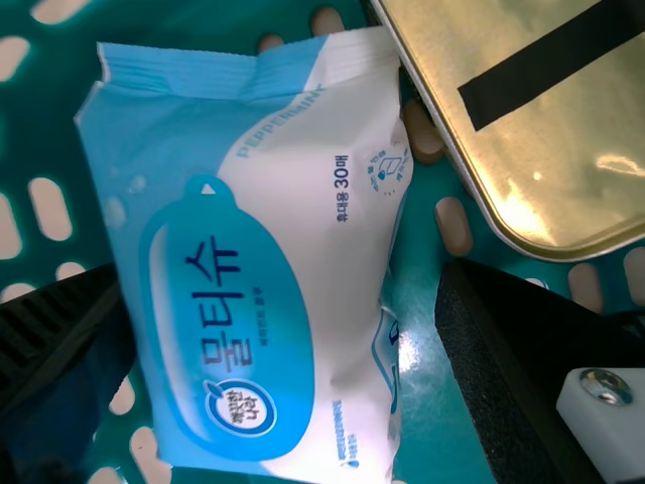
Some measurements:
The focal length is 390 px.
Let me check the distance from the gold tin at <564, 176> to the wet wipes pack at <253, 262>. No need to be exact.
Approx. 7 cm
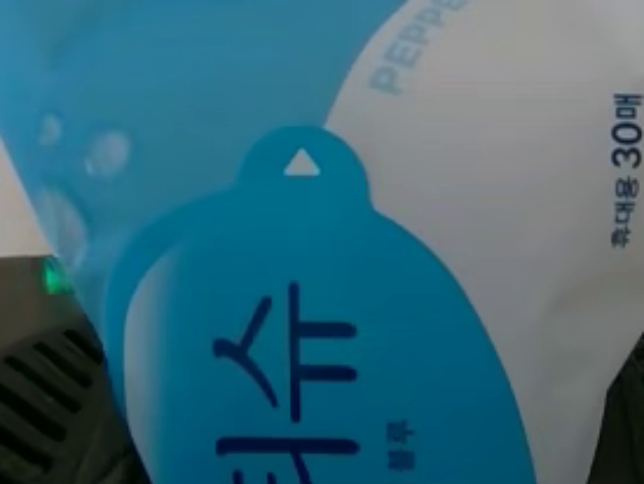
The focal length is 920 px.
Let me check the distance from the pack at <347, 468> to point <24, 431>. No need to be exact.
Approx. 3 cm
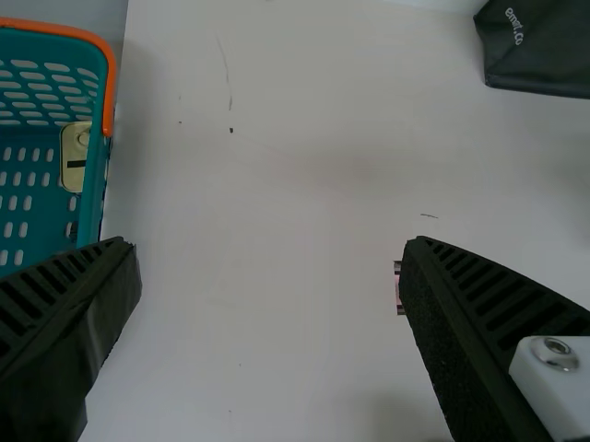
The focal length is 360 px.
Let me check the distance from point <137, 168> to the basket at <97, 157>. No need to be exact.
Approx. 6 cm
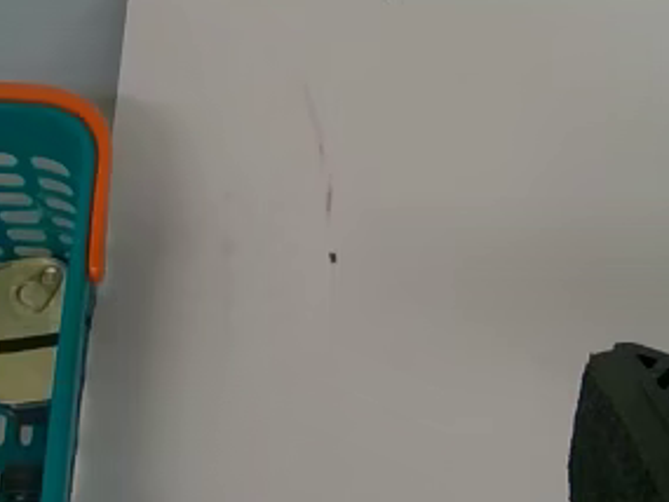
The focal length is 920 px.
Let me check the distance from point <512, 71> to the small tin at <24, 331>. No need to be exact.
Approx. 34 cm
